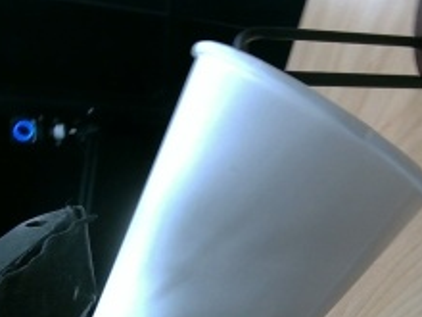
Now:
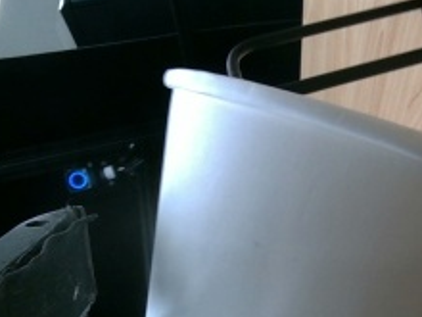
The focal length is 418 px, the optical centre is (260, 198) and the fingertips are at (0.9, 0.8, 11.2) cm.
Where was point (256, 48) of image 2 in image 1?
[266, 35]
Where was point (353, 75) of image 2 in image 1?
[340, 82]
